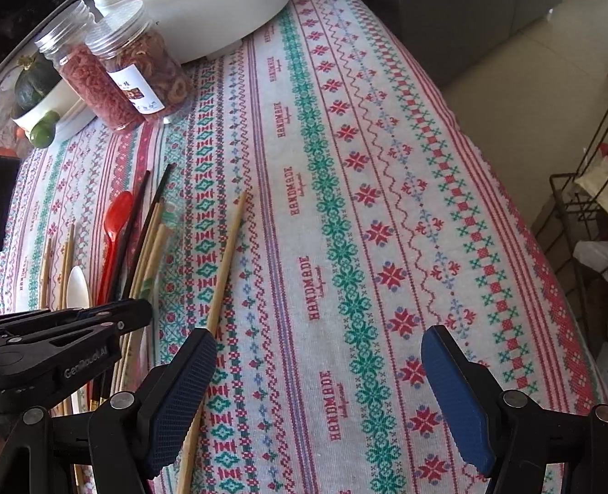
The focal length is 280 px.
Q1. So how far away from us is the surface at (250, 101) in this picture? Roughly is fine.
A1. 278 millimeters

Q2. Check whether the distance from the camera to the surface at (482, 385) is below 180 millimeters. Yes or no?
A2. yes

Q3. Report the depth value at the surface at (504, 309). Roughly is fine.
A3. 163 millimeters

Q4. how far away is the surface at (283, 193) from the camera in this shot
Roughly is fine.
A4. 233 millimeters

